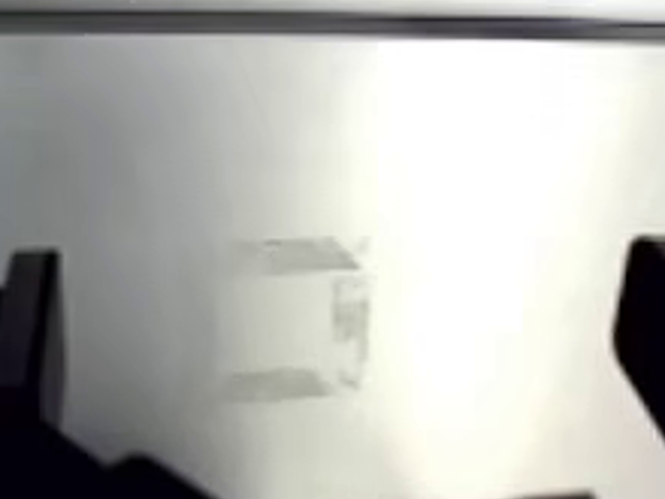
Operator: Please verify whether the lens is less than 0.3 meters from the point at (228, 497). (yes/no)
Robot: no
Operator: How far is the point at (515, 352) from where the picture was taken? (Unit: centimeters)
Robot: approximately 63.3 centimeters
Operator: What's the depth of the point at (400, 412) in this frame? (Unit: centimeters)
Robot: approximately 64.1 centimeters
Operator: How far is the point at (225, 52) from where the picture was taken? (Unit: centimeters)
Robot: approximately 52.4 centimeters
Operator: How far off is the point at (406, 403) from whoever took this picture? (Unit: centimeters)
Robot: approximately 63.8 centimeters
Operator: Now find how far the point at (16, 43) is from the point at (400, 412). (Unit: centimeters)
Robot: approximately 29.1 centimeters
